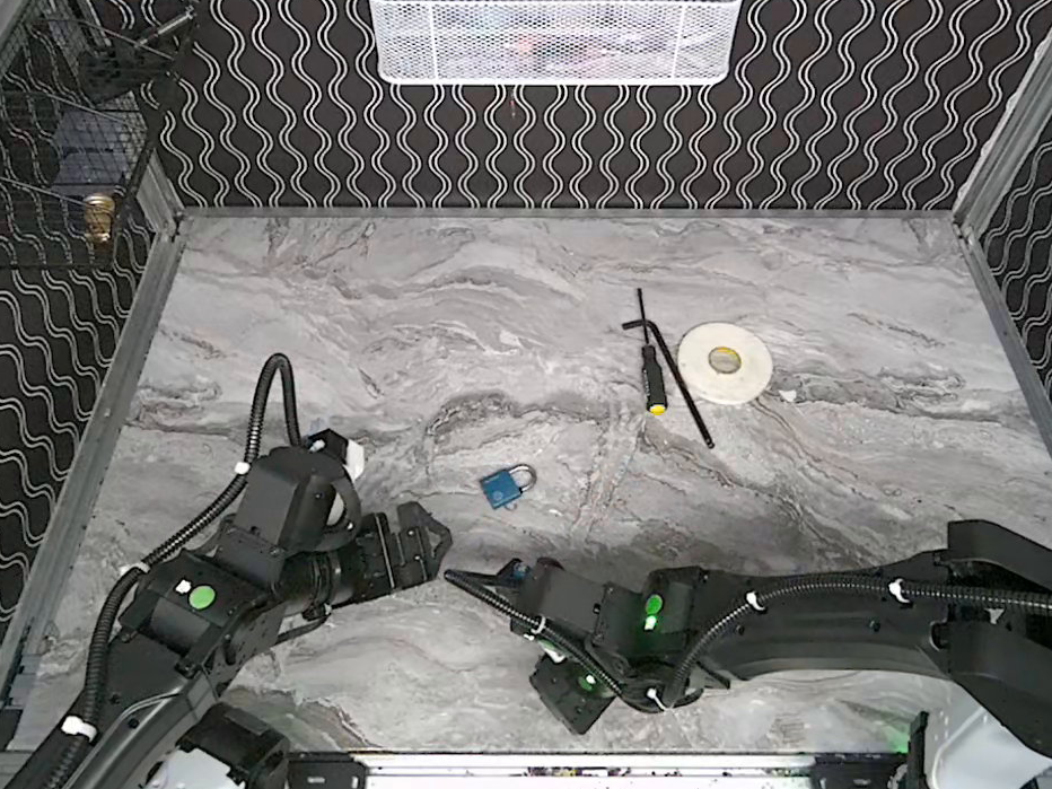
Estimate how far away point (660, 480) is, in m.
0.96
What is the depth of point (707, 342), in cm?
108.3
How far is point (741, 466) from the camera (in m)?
0.98
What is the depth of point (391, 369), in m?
1.06
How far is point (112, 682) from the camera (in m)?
0.50
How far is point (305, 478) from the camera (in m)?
0.59
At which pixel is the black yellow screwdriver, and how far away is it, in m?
(651, 385), 1.014 m
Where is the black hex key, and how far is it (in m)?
(648, 323), 1.095 m
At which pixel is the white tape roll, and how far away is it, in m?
(728, 365), 1.060 m
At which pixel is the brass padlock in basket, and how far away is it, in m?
(98, 204), 0.826 m
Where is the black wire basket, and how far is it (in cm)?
(33, 158), 94.4 cm
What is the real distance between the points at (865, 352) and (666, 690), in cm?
62.5
